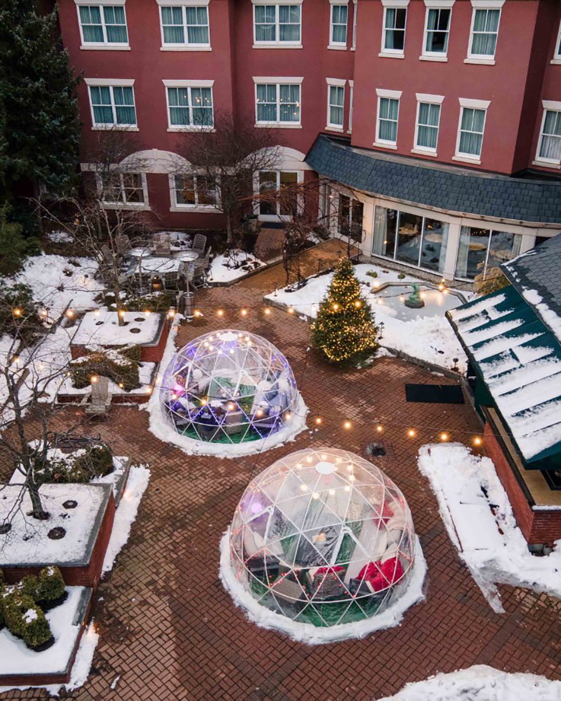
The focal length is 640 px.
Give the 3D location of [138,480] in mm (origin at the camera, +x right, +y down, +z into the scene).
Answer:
(-3253, 2965, 14750)

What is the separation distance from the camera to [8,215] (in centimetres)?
2350

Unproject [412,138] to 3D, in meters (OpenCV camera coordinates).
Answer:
(4.80, -7.69, 23.41)

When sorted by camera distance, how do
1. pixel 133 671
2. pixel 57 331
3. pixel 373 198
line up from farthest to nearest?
pixel 373 198
pixel 57 331
pixel 133 671

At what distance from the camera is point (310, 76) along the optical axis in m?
26.1

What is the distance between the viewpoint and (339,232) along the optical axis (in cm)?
2703

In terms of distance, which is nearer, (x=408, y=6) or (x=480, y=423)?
(x=480, y=423)

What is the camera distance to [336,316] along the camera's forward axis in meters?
18.3

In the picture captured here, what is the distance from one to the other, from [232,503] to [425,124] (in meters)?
15.8

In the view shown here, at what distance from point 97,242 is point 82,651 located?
14.0 meters

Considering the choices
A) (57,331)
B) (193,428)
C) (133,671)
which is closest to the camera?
(133,671)

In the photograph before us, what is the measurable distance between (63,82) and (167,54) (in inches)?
167

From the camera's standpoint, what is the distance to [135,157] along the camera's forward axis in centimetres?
2686

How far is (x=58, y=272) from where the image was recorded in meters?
23.6

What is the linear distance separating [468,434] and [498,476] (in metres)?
1.72

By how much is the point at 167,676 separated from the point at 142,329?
10770mm

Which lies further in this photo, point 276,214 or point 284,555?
point 276,214

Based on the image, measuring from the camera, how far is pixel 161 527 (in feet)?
44.4

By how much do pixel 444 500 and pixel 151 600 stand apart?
645 cm

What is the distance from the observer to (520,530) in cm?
1295

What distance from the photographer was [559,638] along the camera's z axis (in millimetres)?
11117

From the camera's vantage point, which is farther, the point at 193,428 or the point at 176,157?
the point at 176,157

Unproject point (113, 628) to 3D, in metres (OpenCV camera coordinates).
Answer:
(-2.95, 4.92, 11.38)
